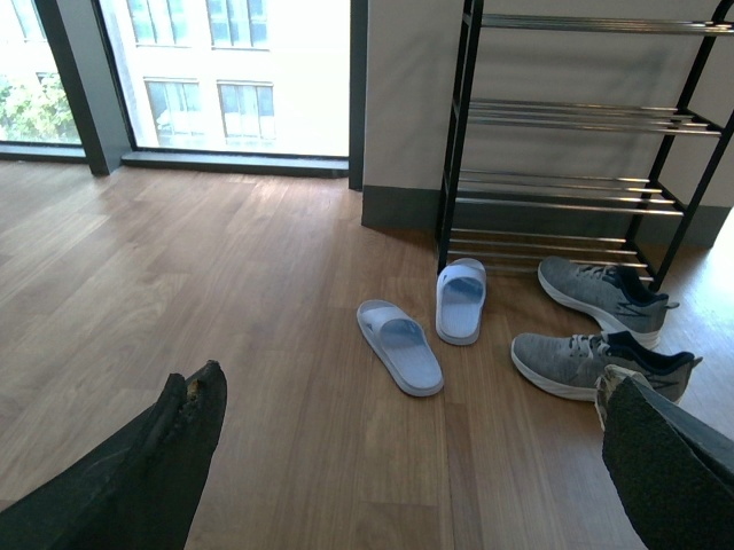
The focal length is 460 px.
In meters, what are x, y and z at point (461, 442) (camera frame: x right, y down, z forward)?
(0.139, 0.239, 0.674)

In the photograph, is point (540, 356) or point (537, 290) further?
point (537, 290)

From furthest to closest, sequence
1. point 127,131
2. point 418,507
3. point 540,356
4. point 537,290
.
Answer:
point 127,131, point 537,290, point 540,356, point 418,507

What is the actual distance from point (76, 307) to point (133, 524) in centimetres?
102.4

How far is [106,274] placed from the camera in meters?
1.034

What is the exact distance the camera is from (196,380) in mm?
87

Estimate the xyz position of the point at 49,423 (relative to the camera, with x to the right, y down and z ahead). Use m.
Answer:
(-0.477, 0.214, 0.683)

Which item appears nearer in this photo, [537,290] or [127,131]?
[537,290]

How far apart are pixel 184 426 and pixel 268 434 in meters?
0.644

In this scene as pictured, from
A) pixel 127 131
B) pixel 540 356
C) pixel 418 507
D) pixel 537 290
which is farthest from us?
pixel 127 131

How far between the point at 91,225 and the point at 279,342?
2.498 feet

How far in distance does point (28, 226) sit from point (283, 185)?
28.34 inches

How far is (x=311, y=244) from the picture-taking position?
1160mm

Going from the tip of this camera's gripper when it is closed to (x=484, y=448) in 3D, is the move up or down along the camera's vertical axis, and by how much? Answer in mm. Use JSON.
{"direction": "down", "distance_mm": 223}

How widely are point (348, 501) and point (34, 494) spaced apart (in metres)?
0.597

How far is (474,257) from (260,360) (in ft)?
1.937

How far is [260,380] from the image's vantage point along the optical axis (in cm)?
76.0

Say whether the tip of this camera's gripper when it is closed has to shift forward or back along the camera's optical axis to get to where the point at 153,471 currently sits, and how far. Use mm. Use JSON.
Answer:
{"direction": "back", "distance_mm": 31}

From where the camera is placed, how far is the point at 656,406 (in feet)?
0.271

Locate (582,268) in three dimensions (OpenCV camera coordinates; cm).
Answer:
(46.9, -2.7, 99.6)

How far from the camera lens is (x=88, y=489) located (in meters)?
0.062

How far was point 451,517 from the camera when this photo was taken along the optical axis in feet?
1.913

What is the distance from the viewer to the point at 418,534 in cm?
56.5

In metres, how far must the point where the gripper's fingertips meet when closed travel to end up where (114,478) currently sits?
0.059

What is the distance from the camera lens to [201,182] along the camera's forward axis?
151.4 cm

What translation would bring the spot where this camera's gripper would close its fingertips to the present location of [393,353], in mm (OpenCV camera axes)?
(38, 105, 700)

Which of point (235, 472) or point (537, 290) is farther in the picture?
point (537, 290)
